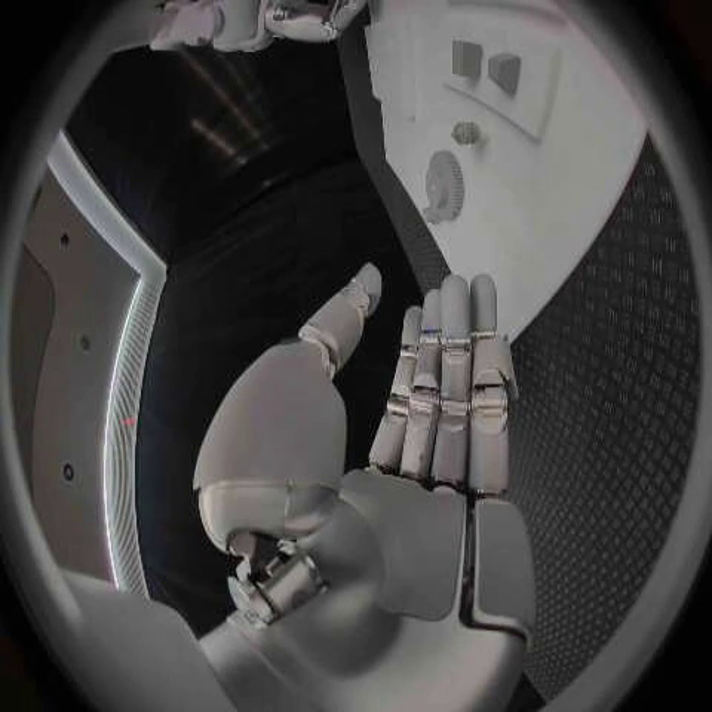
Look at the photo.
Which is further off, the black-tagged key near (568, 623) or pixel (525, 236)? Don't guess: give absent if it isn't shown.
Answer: absent
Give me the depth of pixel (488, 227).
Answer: The depth is 5.6 inches.
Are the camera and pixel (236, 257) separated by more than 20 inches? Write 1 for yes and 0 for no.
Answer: 1
